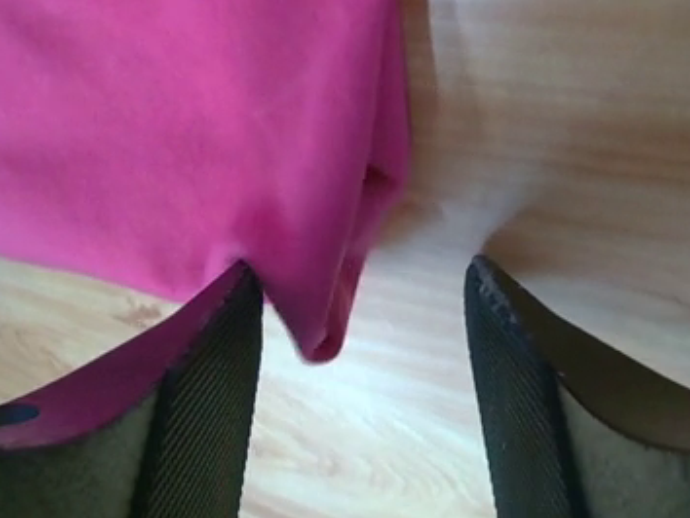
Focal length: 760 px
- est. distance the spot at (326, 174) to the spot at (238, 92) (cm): 2
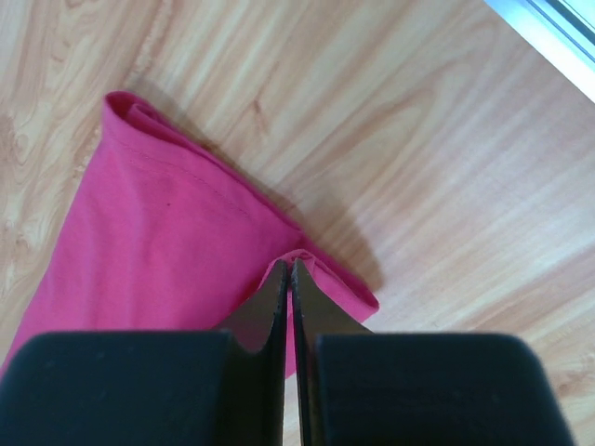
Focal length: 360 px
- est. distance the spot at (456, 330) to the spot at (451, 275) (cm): 3
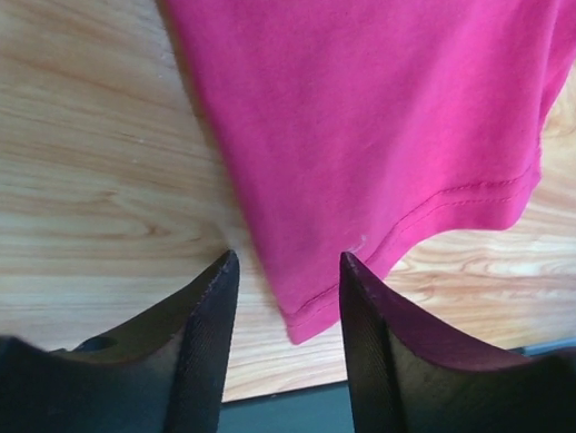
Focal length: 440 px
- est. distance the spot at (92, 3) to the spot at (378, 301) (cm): 9
